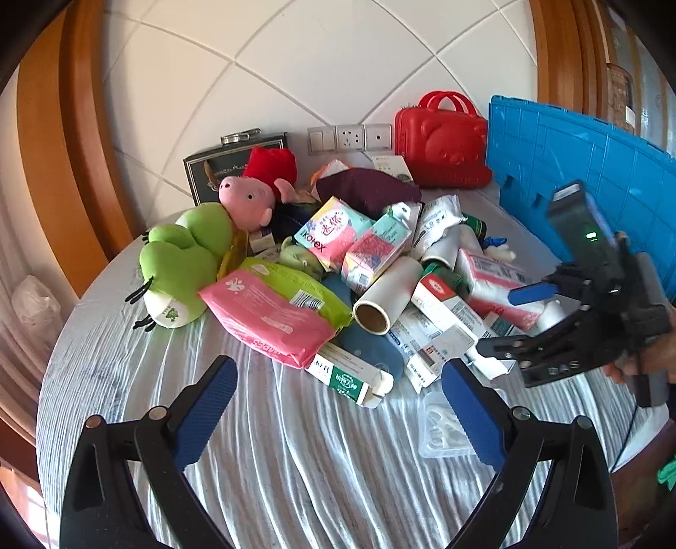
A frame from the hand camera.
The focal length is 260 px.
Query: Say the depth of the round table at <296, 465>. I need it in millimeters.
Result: 195 mm
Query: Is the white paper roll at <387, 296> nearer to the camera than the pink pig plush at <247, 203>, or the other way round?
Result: the white paper roll
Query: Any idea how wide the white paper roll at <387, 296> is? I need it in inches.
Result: 1.8 in
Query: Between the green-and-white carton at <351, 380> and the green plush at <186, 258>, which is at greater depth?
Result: the green plush
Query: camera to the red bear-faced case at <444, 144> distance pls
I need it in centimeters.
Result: 57.1 cm
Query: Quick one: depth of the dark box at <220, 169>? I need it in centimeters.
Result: 57.3 cm
